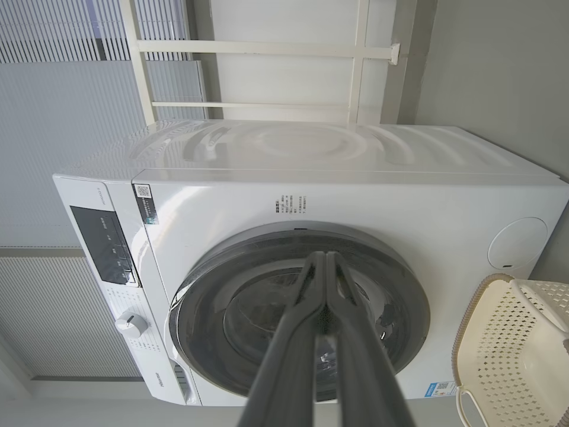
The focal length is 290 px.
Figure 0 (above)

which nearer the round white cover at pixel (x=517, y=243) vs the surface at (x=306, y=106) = The round white cover at pixel (x=517, y=243).
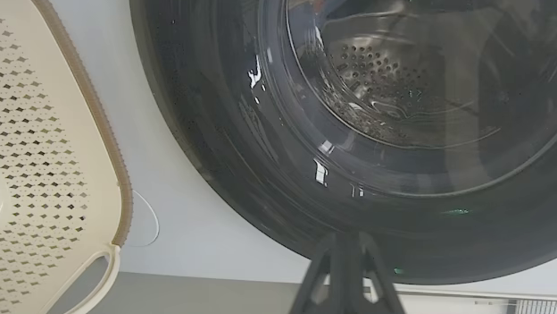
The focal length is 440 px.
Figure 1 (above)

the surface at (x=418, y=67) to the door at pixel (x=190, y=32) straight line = 18.8cm.
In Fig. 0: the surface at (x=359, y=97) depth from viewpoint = 89.3cm.
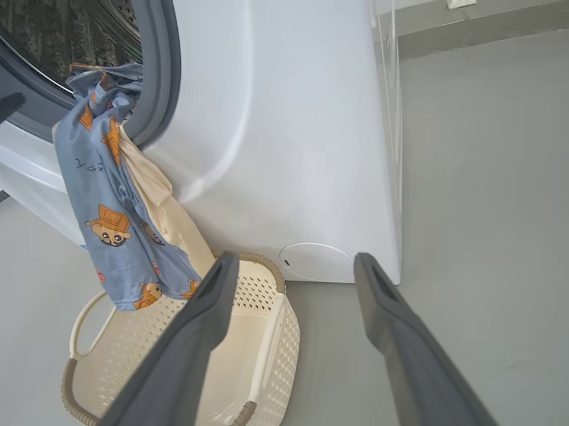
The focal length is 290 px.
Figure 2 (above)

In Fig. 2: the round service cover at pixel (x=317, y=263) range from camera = 37.2cm.
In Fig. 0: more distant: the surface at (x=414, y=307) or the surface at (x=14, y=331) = The surface at (x=14, y=331).
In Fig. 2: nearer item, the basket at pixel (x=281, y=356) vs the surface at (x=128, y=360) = The basket at pixel (x=281, y=356).
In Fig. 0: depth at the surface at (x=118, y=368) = 155.9cm.
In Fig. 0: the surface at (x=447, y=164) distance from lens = 42.8cm.
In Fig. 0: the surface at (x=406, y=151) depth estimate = 47.5cm.
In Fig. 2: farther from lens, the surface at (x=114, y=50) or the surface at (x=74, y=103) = The surface at (x=114, y=50).
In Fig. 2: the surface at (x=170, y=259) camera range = 36.2cm.
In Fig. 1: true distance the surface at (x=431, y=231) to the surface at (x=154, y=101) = 28.8cm.
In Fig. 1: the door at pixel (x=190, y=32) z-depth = 35.0cm.
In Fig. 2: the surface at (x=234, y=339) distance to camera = 42.6cm.
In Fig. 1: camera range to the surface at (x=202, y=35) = 35.2cm.
